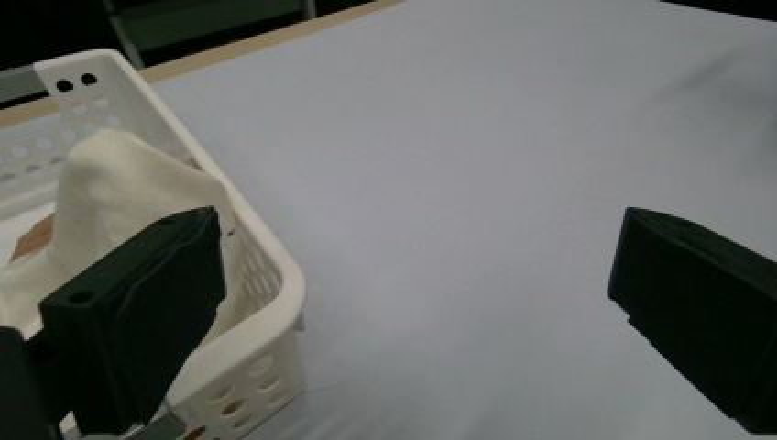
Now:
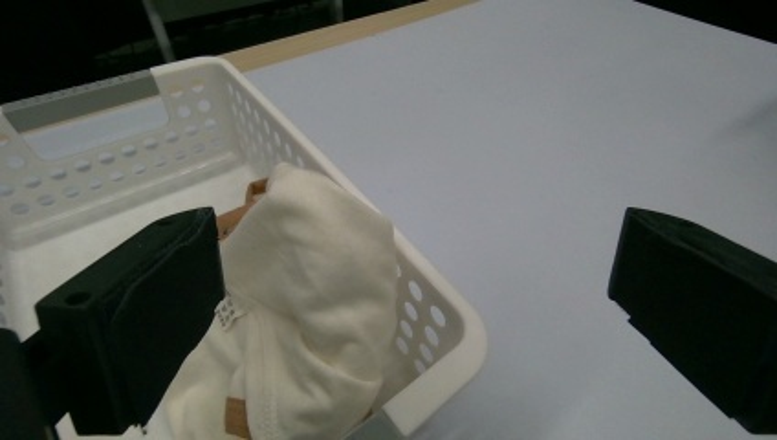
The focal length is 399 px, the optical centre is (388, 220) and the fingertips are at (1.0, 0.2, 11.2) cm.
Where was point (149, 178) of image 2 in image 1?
[49, 180]
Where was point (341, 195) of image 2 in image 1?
[145, 150]
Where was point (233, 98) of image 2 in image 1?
[128, 92]
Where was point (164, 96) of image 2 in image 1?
[51, 90]
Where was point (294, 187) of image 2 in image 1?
[94, 145]
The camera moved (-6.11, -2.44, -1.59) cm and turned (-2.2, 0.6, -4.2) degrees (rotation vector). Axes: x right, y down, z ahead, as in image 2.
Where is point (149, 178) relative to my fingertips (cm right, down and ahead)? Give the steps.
In image 1: (49, 180)
Lens distortion: small
Corrected for the turn = (49, 180) rotated by (2.2, -0.6, 4.2) degrees = (44, 139)
Shift in x = 44 - 149 = -105 px
Pixels from centre = 44 - 388 = -344 px
Depth = (focal length * move right - pixels from centre * move ahead) / shift = (399 * (-6.11) - (-344) * (-1.59)) / (-105) = (-2437.89 - 546.96) / (-105) = -2984.85 / (-105) = 28.4 cm
Right of the camera ~ -17.2 cm
Down from the camera ~ -3.0 cm
Offset = (right, down, depth) - fingertips = (-17.2, -3.0, 28.4) - (1.0, 0.2, 11.2) = (-18.2, -3.2, 17.2) cm
Would closing now pinch that exact spot? no
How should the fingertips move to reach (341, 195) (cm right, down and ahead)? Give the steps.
In image 1: (145, 150)
Lens distortion: small
Corrected for the turn = (145, 150) rotated by (2.2, -0.6, 4.2) degrees = (144, 116)
Shift in x = 144 - 341 = -197 px
Pixels from centre = 144 - 388 = -244 px
Depth = (focal length * move right - pixels from centre * move ahead) / shift = (399 * (-6.11) - (-244) * (-1.59)) / (-197) = (-2437.89 - 387.96) / (-197) = -2825.85 / (-197) = 14.3 cm
Right of the camera = (x - centre x) * depth / focal length = (341 - 388) * 14.3 / 399 = -1.7 cm
Down from the camera = (y - centre y) * depth / focal length = (195 - 220) * 14.3 / 399 = -0.9 cm
Offset = (right, down, depth) - fingertips = (-1.7, -0.9, 14.3) - (1.0, 0.2, 11.2) = (-2.7, -1.1, 3.1) cm
Would closing now pinch that exact spot? no
